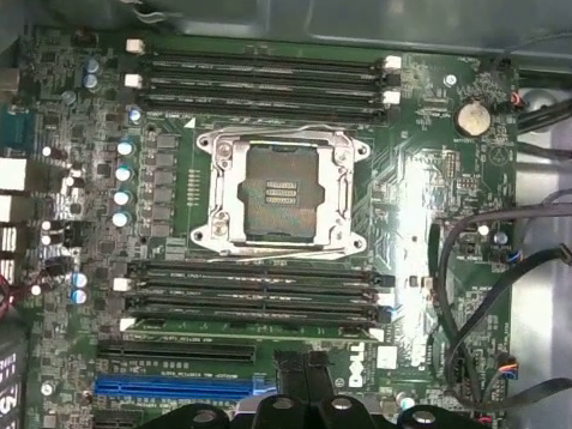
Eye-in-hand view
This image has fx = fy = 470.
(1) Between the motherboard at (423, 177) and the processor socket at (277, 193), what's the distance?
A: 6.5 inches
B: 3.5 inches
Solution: B
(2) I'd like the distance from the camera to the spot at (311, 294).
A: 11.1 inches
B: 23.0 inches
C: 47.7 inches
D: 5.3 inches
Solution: A
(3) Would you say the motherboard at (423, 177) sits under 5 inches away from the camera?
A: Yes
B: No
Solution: B
